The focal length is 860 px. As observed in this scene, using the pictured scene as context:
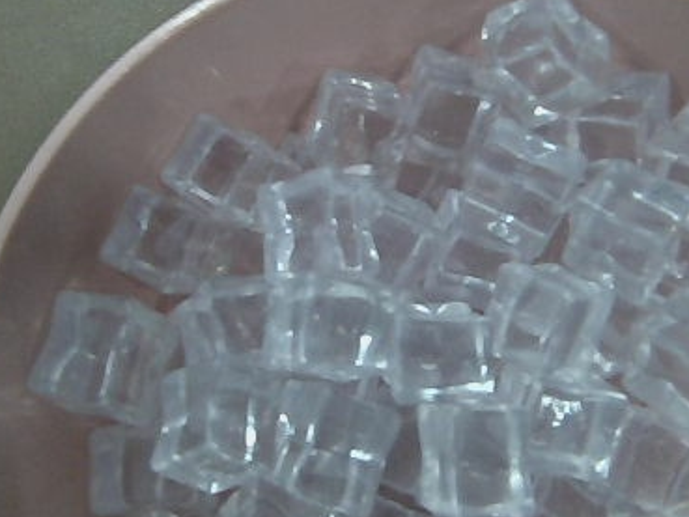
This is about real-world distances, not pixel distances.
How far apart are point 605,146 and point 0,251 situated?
0.14 m

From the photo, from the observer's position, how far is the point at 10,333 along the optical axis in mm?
175

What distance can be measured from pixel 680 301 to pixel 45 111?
0.20m

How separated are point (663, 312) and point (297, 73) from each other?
4.10 inches

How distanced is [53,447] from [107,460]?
1.6 cm

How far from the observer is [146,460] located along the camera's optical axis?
0.20 meters

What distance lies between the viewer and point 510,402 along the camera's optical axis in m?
0.20

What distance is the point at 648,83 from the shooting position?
0.649ft

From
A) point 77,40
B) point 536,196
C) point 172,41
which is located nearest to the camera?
point 172,41

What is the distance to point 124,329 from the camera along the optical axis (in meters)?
0.20

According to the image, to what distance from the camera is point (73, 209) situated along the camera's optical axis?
18.5 cm

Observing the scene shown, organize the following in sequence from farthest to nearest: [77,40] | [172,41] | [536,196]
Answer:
1. [77,40]
2. [536,196]
3. [172,41]

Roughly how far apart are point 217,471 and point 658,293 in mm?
109

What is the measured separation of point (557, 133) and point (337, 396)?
0.267 ft

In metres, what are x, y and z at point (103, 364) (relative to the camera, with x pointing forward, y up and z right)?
(0.194, -0.024, -0.054)

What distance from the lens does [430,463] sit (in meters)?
0.20

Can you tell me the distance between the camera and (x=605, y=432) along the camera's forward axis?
0.20 m

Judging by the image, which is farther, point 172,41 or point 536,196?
point 536,196

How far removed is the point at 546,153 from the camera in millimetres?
206

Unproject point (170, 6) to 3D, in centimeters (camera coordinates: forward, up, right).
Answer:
(28.6, 8.4, -5.8)

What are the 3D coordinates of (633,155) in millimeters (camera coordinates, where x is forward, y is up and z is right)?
(203, 24, 68)

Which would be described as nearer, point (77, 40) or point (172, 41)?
point (172, 41)
